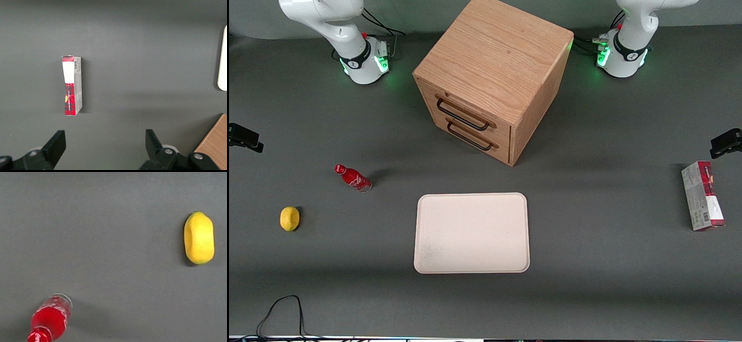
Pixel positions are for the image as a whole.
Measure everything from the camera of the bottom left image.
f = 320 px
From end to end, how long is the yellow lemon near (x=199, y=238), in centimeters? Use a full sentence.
The span of the yellow lemon near (x=199, y=238) along its longest direction is 8.7 centimeters.
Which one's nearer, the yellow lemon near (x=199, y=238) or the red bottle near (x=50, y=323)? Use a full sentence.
In the depth comparison of the yellow lemon near (x=199, y=238) and the red bottle near (x=50, y=323), the closer one is the red bottle.
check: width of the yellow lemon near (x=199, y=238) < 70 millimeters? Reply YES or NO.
YES
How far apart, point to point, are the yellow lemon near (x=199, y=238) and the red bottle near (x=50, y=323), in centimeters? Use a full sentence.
Taking depth into account, the yellow lemon near (x=199, y=238) and the red bottle near (x=50, y=323) are 27.5 centimeters apart.
